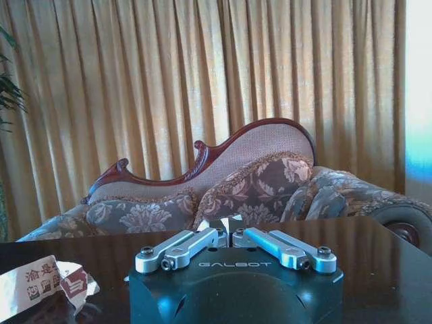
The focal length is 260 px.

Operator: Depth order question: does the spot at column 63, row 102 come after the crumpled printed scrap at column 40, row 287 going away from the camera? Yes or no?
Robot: yes
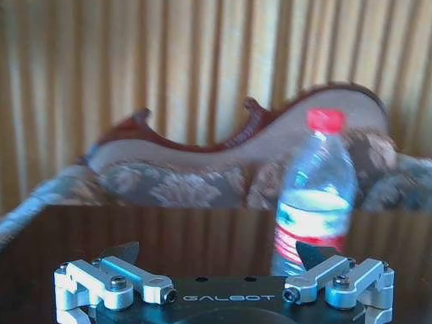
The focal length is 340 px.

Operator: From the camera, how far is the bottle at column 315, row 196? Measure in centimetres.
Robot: about 31 cm
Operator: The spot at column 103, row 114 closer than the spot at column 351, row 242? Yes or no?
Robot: no
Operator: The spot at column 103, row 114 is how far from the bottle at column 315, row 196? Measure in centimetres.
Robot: about 213 cm
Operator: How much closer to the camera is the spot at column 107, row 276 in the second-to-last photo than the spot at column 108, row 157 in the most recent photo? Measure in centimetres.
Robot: 114 cm
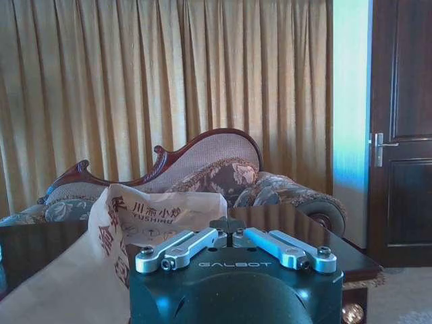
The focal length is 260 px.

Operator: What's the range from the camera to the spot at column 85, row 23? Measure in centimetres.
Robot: about 234 cm
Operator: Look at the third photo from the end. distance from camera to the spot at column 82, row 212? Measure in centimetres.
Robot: about 175 cm
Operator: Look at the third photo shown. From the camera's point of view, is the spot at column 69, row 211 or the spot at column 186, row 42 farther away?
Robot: the spot at column 186, row 42
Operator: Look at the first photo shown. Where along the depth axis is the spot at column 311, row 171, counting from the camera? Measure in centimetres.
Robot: about 163 cm
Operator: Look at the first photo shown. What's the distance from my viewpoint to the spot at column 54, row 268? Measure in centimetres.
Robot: about 47 cm
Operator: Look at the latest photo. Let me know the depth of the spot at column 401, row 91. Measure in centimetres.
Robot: about 179 cm
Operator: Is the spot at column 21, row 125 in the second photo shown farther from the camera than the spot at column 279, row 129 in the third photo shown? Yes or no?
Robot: no
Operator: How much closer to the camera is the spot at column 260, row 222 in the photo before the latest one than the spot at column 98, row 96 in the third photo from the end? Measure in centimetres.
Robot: 181 cm
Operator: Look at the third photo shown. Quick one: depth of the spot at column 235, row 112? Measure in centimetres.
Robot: about 266 cm
